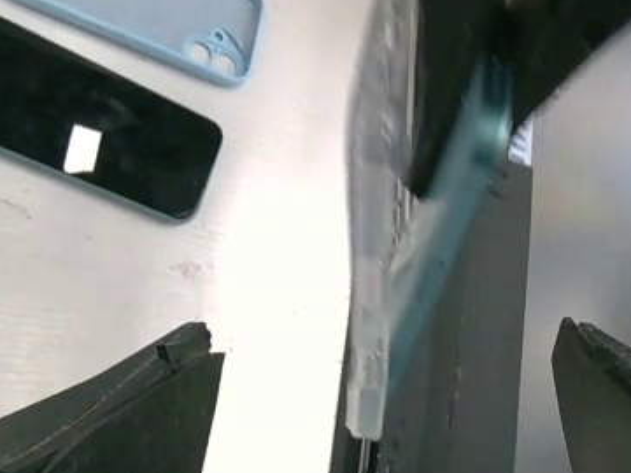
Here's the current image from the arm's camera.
**Question:** With pixel [85, 242] as zero, what's the depth of pixel [263, 9]?
(1) 10.8cm (2) 7.5cm
**Answer:** 2

**Question:** With pixel [190, 275] as zero, what's the depth of pixel [475, 463]?
(1) 4.0cm (2) 7.5cm (3) 2.1cm
**Answer:** 2

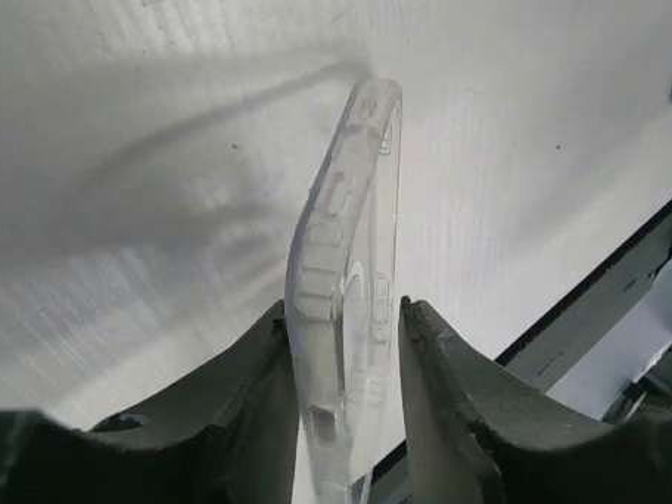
**Question:** With pixel [274, 375] as zero, what's the depth of pixel [478, 53]?
(1) 29.9cm (2) 57.0cm (3) 15.7cm (4) 8.2cm
**Answer:** 4

**Question:** With pixel [92, 159] as zero, what's the depth of pixel [165, 277]?
(1) 2.9cm (2) 4.3cm
**Answer:** 1

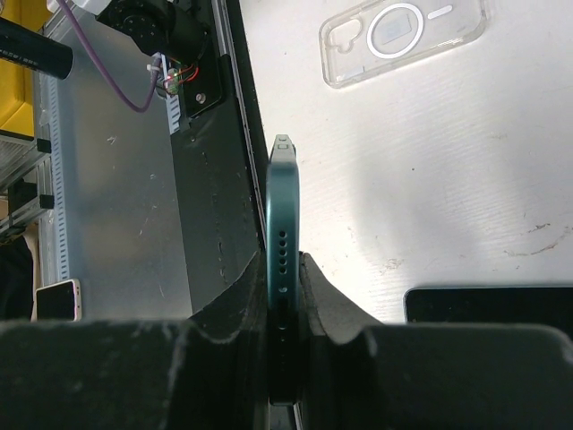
**Question:** With pixel [429, 281] as zero, what's the depth of pixel [72, 178]?
(1) 71.1cm (2) 36.8cm (3) 19.0cm
**Answer:** 2

**Question:** With pixel [539, 198] as zero, what's the depth of pixel [339, 82]?
(1) 10.1cm (2) 7.1cm
**Answer:** 1

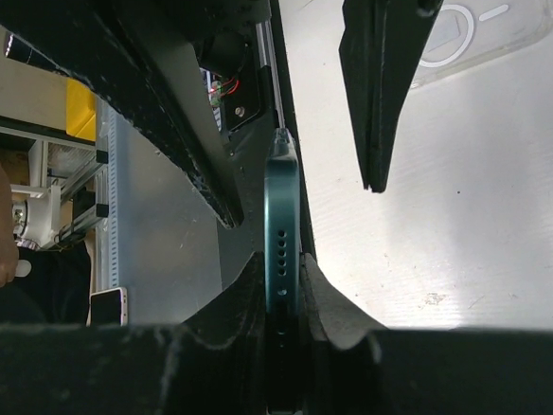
**Question:** With pixel [291, 264] as zero, what's the depth of pixel [87, 153]?
(1) 272.5cm (2) 152.9cm
**Answer:** 1

**Question:** With pixel [246, 6] as zero, what's the depth of pixel [42, 243]?
(1) 150.4cm (2) 81.6cm
**Answer:** 2

